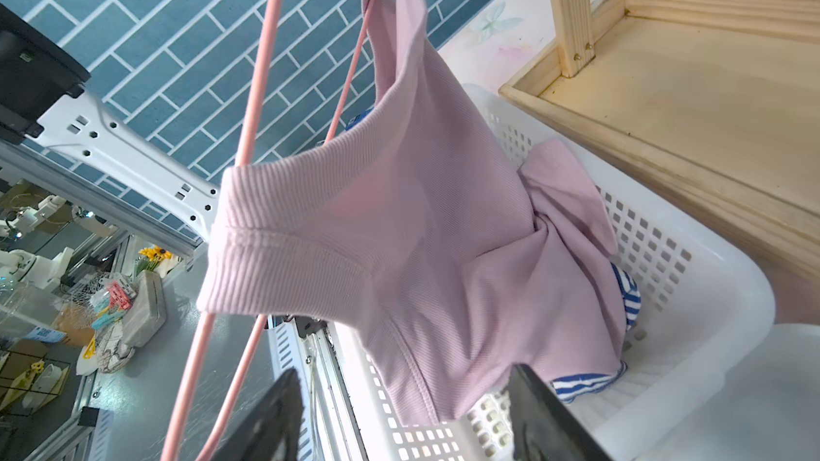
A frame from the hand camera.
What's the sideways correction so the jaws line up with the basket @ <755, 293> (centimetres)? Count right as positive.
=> +19.9
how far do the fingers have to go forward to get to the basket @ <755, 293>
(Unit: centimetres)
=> 7.9
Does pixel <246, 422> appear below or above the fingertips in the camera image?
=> below
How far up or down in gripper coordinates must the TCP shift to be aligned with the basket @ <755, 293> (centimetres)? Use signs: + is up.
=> -4.1
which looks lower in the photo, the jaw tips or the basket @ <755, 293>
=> the jaw tips
